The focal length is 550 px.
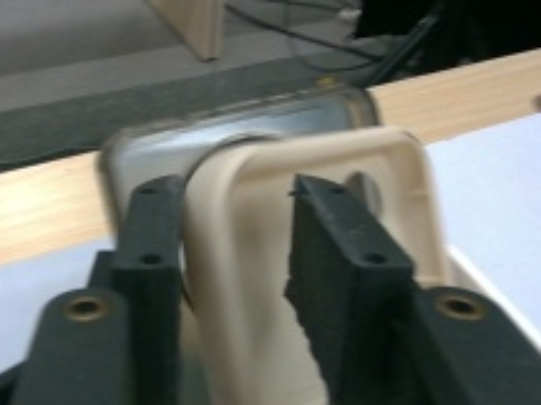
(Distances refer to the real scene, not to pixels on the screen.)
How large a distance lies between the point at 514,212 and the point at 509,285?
0.197 ft

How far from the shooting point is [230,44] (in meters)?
1.840

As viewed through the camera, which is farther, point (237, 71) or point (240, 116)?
point (237, 71)

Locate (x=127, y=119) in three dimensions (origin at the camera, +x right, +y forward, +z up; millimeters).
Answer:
(-400, 1472, 231)

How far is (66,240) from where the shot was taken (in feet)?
0.999

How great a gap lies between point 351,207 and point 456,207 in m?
0.253

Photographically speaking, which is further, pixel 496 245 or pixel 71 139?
pixel 71 139

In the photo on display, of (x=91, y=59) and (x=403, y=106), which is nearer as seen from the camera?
(x=403, y=106)

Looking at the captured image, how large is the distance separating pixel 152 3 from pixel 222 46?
1.278ft

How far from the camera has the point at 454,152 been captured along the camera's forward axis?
37.1cm

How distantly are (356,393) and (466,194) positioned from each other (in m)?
0.278

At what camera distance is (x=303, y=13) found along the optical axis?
6.714ft

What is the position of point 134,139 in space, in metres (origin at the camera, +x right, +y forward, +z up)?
(-0.033, 0.130, 0.015)

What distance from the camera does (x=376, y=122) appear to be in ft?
0.494

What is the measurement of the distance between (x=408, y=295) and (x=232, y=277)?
32 millimetres

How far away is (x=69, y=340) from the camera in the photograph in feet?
0.199

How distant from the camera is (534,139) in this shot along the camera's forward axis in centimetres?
39.4

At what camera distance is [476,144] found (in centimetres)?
38.1

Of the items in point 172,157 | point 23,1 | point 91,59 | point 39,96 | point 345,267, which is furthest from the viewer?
point 23,1

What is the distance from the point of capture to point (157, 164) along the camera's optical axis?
13.4cm

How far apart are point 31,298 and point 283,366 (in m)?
0.168

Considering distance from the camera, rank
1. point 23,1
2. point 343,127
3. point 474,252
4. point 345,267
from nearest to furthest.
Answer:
point 345,267 < point 343,127 < point 474,252 < point 23,1

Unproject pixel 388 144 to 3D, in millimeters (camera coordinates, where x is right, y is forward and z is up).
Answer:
(27, 133, 14)
